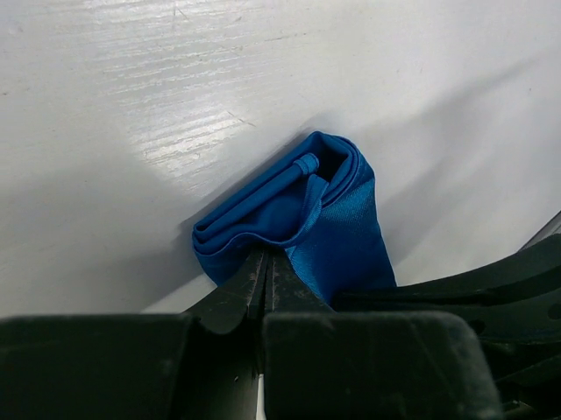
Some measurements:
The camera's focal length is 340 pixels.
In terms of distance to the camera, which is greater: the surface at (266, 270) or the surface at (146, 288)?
surface at (146, 288)

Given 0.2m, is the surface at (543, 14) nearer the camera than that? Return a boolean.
False

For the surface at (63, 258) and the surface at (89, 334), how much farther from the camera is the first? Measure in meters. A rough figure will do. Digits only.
0.08

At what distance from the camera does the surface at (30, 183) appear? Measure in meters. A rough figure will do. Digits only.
0.10

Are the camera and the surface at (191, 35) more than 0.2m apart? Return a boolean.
False

